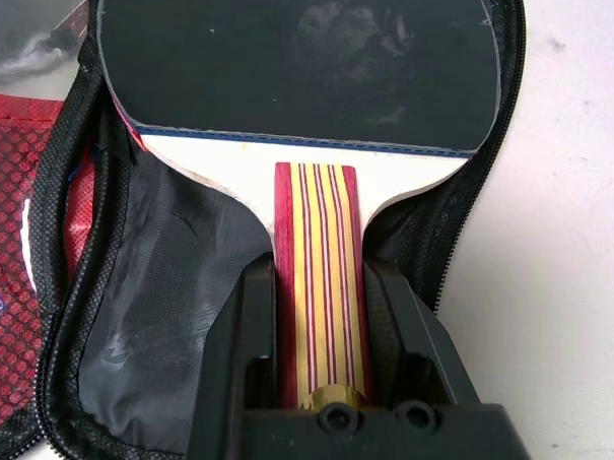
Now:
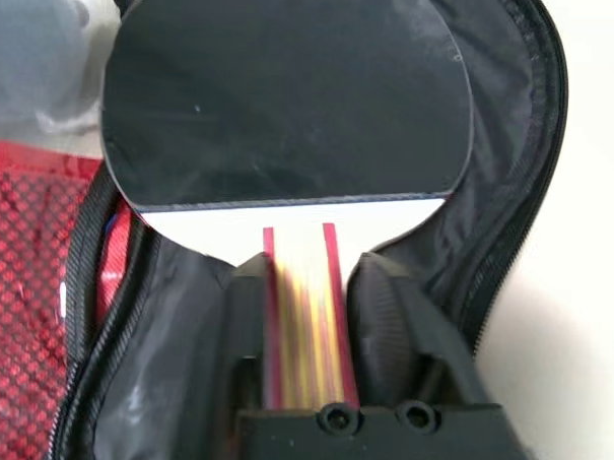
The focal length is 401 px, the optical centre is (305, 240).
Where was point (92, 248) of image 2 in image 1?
[55, 200]
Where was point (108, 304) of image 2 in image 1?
[78, 255]
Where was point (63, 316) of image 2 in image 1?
[33, 269]
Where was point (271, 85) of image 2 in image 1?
[234, 23]
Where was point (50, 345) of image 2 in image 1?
[22, 299]
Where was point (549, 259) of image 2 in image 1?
[508, 193]
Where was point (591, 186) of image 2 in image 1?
[546, 122]
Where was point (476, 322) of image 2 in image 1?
[442, 254]
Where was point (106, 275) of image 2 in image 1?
[74, 227]
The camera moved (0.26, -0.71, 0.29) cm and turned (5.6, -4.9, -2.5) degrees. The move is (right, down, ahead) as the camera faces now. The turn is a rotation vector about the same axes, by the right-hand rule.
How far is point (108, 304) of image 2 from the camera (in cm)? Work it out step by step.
Same point in image 1: (78, 255)
Lens distortion: small
With the camera's turn undone = (78, 255) rotated by (-5.6, 4.9, 2.5) degrees = (119, 284)
Shift in y = 284 - 304 = -20 px
Pixels from centre = 284 - 240 = 44 px
Depth = (focal length × move down - pixels from centre × move ahead) / shift = (401 × (-0.71) - 44 × 0.29) / (-20) = (-284.71 - 12.76) / (-20) = -297.47 / (-20) = 14.9 cm
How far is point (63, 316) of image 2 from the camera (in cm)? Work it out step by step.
Same point in image 1: (33, 269)
Lens distortion: small
With the camera's turn undone = (33, 269) rotated by (-5.6, 4.9, 2.5) degrees = (76, 296)
Shift in y = 296 - 316 = -20 px
Pixels from centre = 296 - 240 = 56 px
Depth = (focal length × move down - pixels from centre × move ahead) / shift = (401 × (-0.71) - 56 × 0.29) / (-20) = (-284.71 - 16.24) / (-20) = -300.95 / (-20) = 15.0 cm
